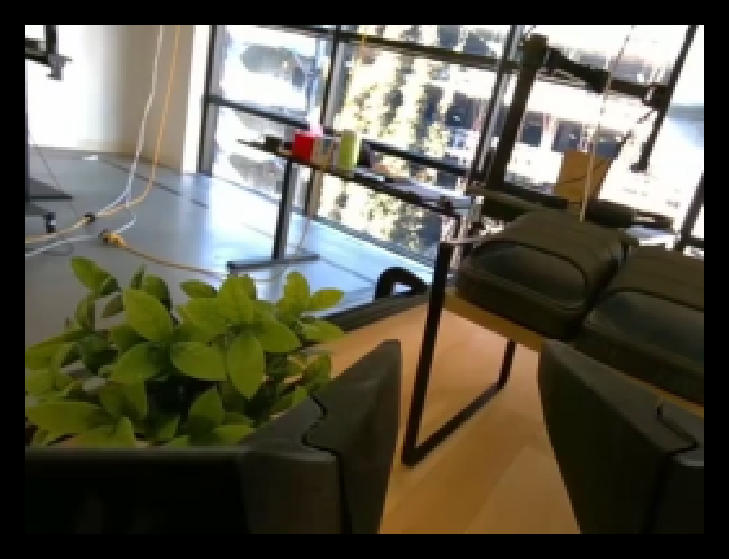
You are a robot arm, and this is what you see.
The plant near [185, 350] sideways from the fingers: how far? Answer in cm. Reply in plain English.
11.4 centimetres to the left or so.
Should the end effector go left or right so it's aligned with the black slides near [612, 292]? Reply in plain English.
Looks like right.
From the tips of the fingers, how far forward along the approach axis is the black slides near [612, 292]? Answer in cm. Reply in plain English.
Estimated 16.3 centimetres.
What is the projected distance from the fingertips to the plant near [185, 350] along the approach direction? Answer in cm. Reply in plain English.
Approximately 7.3 centimetres.
